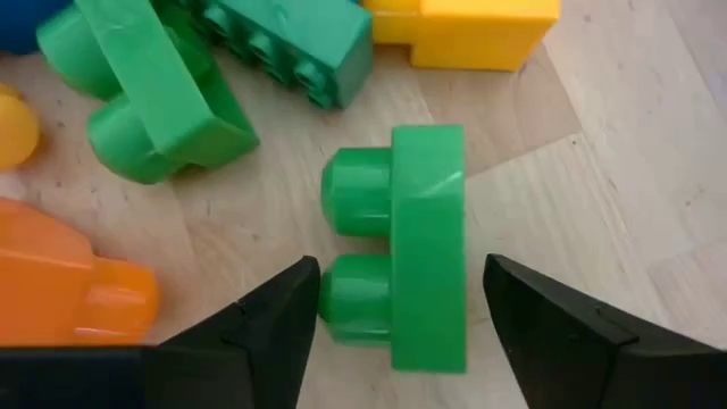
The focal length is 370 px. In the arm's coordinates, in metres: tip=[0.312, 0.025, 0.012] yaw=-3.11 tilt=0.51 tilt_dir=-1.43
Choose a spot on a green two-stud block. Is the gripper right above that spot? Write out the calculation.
Green two-stud block: at (409, 243)
Going straight down, the gripper lands at: (400, 268)
Error right in the picture ≈ 0.002 m
Error up in the picture ≈ 0.007 m
Picture right, in the arm's axes = (cos(yaw), sin(yaw)) = (cos(-3.11), sin(-3.11)) = (-1.000, -0.032)
Picture up, in the arm's axes = (-sin(yaw), cos(yaw)) = (0.032, -1.000)
Move = error right × picture right + error up × picture up = 0.002 × (-1.000, -0.032) + 0.007 × (0.032, -1.000) = (-0.002, -0.007) m
Target = tip + move = (0.312, 0.025) + (-0.002, -0.007) = (0.310, 0.018) m
Distance to move = √((-0.002)² + (-0.007)²) = 0.007 m
Lined up (within 0.02 m)? 0.007 < 0.02, so yes
